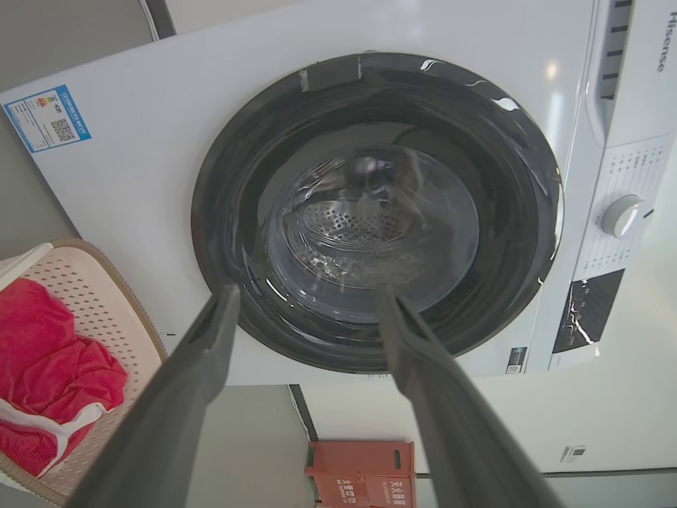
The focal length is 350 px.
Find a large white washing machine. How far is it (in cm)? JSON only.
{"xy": [327, 149], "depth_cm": 46.9}
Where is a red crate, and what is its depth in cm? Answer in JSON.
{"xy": [361, 471], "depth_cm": 206.9}
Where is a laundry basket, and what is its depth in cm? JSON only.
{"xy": [63, 263], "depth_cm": 46.1}
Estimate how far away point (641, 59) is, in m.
0.40
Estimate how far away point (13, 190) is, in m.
0.51
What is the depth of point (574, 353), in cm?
65.8
